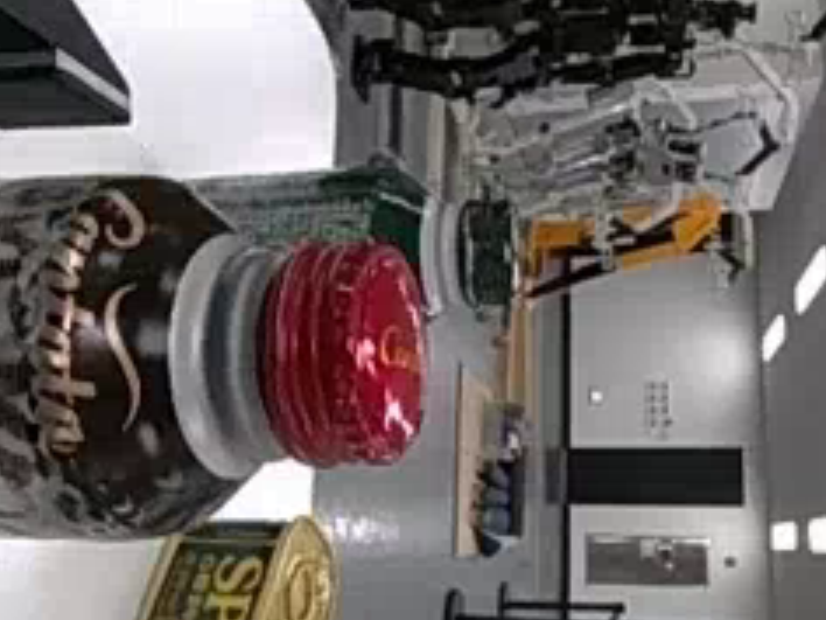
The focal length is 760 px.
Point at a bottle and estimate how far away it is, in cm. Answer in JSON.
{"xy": [110, 355], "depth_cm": 11.2}
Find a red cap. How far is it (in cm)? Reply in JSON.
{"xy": [344, 352], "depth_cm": 11.7}
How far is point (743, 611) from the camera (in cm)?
698.8
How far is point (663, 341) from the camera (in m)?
7.163
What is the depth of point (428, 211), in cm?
26.7
